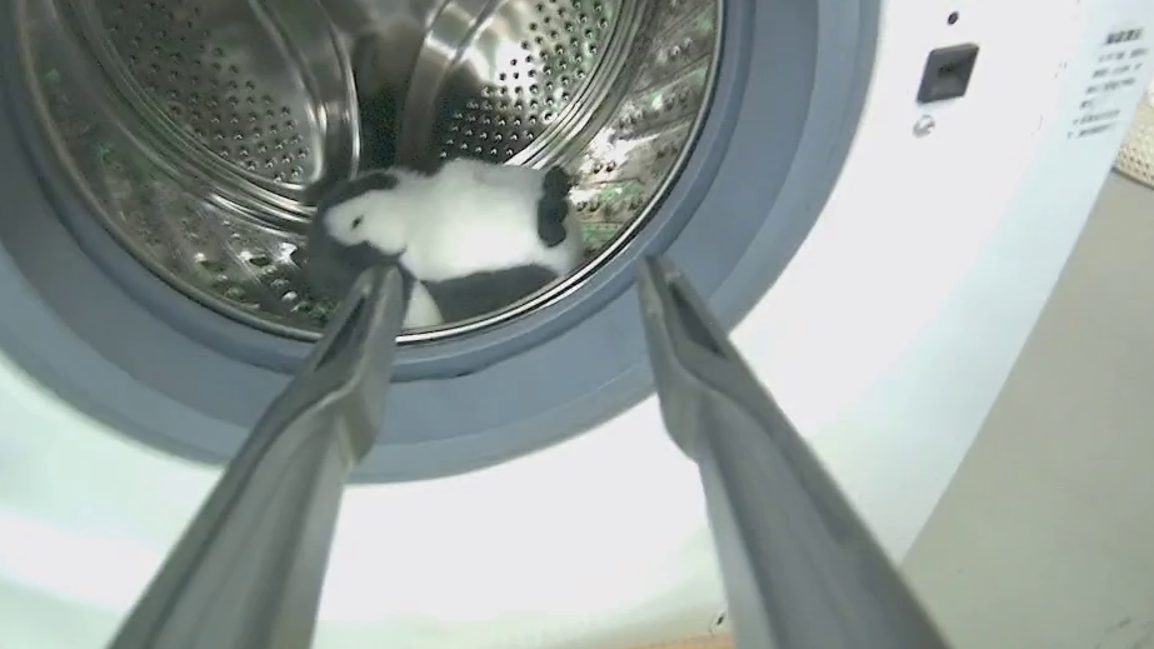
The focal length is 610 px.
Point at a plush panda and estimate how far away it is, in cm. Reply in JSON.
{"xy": [470, 223], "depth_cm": 43.6}
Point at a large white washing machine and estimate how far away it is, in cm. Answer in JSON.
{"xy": [109, 14], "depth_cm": 49.8}
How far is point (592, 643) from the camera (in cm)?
39.7
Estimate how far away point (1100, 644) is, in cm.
46.2
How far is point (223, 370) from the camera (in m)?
0.281
